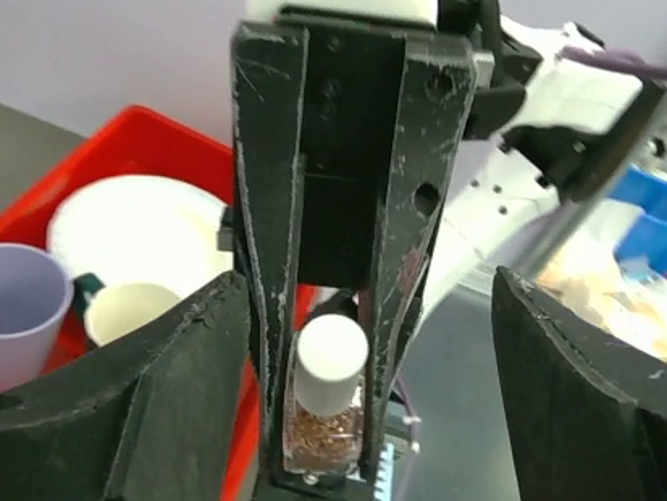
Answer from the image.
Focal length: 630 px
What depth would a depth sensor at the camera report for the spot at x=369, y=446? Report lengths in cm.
About 17.9 cm.
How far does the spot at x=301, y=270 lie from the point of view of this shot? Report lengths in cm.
About 23.6 cm.
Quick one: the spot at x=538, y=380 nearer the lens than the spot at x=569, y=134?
Yep.
